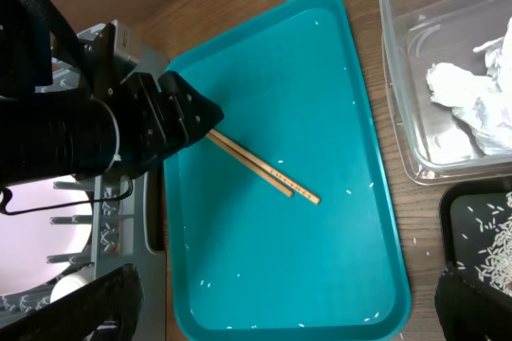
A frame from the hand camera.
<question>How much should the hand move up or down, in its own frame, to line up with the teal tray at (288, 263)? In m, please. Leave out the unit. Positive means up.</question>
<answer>-0.181</answer>
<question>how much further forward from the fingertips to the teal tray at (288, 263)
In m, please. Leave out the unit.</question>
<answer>0.212</answer>
